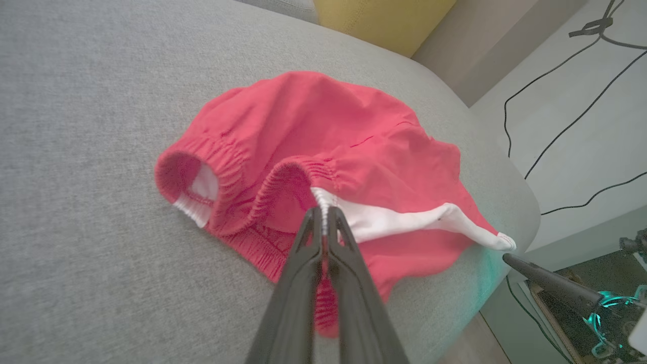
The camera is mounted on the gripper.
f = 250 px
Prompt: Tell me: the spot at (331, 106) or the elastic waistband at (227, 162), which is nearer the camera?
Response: It looks like the elastic waistband at (227, 162) is nearer.

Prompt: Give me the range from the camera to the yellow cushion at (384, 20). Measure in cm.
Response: Maybe 59.5 centimeters.

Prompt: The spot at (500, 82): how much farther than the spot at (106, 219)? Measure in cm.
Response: 70.8 centimeters.

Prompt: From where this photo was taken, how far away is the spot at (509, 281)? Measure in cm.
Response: Maybe 70.6 centimeters.

